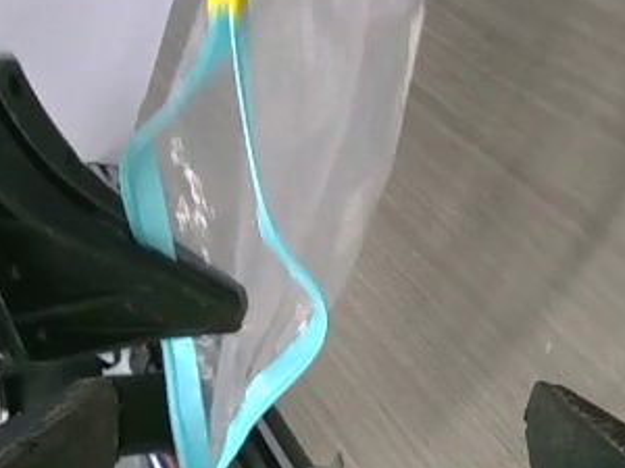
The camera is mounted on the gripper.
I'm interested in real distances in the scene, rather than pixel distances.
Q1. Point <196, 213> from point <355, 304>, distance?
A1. 216mm

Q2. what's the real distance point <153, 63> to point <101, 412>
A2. 678mm

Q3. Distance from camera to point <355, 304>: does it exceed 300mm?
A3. Yes

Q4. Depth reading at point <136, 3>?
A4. 760mm

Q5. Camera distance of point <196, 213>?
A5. 278mm

